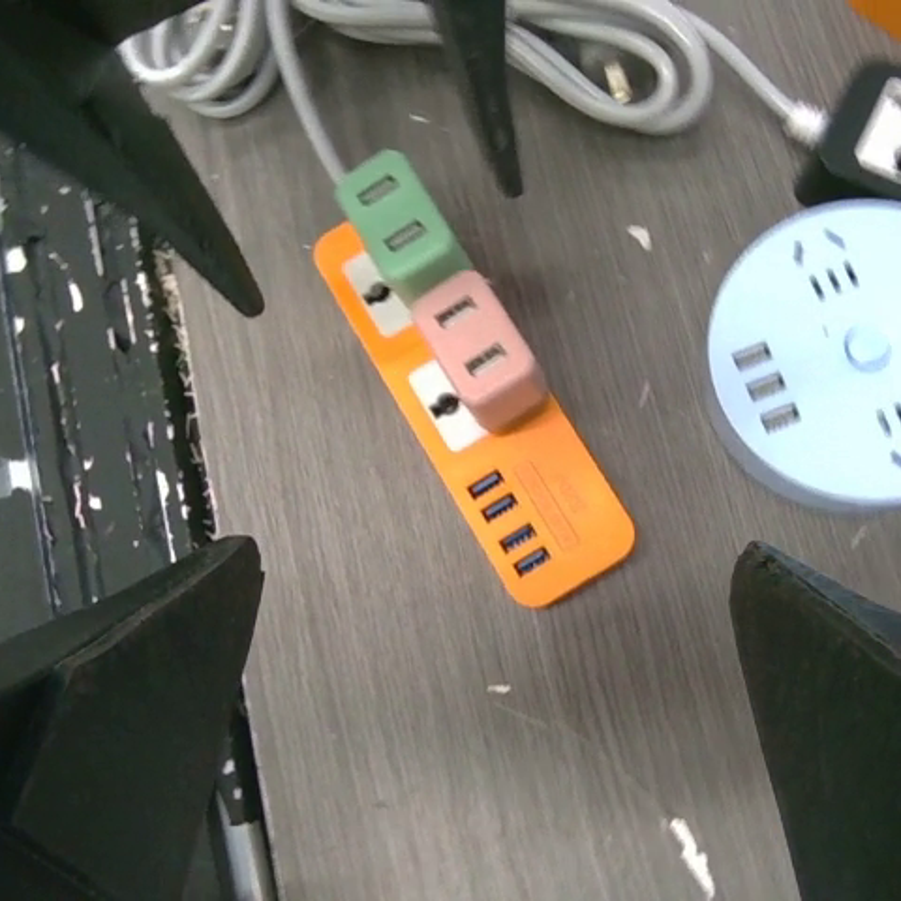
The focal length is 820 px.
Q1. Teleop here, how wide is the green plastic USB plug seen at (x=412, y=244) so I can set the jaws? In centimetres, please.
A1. 2.5 cm

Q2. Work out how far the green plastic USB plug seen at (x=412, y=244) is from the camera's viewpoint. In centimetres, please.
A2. 24.9 cm

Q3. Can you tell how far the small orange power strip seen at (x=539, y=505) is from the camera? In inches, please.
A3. 11.0 in

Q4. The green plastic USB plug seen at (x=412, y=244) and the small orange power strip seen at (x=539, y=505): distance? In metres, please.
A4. 0.096 m

